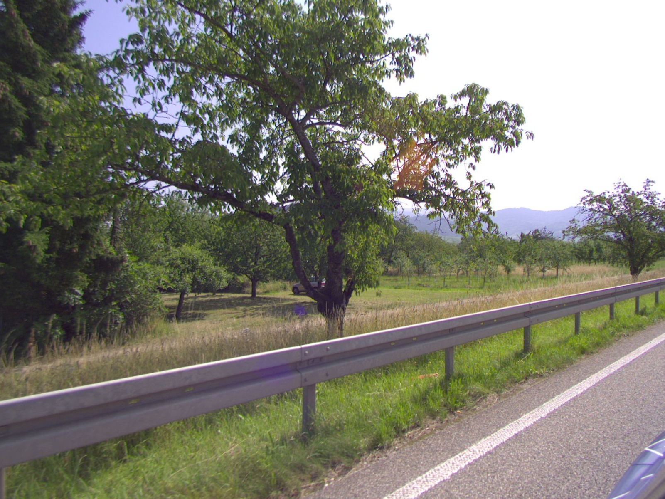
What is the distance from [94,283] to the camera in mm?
15109

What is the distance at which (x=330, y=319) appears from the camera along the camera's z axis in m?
20.2

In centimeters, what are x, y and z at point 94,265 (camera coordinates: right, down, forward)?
(-871, 55, 1502)

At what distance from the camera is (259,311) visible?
891 inches

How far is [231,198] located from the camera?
7381 millimetres

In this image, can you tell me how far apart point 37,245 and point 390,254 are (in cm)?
6865

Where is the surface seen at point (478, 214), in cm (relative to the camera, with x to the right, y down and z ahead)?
(363, -84, 1031)

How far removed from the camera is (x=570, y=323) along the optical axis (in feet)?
28.9

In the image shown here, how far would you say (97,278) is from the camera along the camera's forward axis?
592 inches

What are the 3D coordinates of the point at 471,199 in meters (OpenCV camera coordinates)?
(3.16, -1.09, 9.39)

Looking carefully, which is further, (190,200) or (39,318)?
(39,318)

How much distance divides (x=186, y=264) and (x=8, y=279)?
30.4ft

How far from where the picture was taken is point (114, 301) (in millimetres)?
14830

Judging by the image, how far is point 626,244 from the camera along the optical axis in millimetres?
27112

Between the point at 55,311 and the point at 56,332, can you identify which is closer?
the point at 56,332

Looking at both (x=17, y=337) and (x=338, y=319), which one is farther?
(x=338, y=319)

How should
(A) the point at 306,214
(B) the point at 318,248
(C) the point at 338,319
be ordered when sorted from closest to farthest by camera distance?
1. (A) the point at 306,214
2. (B) the point at 318,248
3. (C) the point at 338,319

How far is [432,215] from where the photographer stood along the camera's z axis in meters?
11.0

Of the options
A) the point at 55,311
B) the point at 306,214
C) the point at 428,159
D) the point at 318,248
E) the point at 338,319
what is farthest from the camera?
the point at 338,319

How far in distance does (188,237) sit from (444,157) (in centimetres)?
3440

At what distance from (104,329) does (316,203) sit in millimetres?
11660

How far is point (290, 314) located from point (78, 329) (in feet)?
31.8

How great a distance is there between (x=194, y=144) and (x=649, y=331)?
8.55 meters
